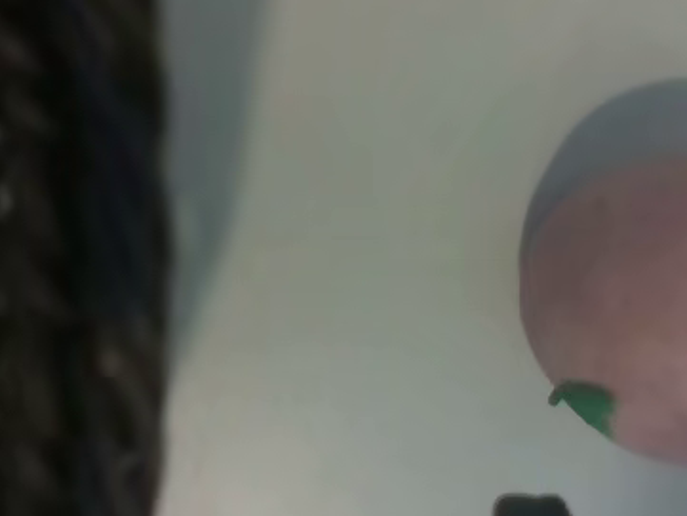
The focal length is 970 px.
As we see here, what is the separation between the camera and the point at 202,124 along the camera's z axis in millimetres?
246

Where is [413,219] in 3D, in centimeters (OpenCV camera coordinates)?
(1.8, -1.0, 24.6)

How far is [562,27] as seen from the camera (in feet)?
0.780

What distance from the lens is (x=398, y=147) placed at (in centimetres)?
24.3

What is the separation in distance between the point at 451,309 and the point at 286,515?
7.0 centimetres

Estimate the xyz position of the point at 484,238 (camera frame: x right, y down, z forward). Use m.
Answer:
(0.036, -0.005, 0.246)

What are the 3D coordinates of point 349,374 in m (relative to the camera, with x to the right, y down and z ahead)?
(0.002, 0.030, 0.252)

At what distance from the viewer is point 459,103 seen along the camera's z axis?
0.241 metres

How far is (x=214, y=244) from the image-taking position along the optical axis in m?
0.249

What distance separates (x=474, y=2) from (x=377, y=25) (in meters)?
0.024

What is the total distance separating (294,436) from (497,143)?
9.2 cm

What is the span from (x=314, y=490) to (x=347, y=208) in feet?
0.246

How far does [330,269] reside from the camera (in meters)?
0.248

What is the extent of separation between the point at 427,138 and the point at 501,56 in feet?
0.088

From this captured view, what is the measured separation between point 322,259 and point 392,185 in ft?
0.085

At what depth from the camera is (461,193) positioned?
244mm

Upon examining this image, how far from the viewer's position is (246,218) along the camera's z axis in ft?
0.810

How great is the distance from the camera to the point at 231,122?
245mm
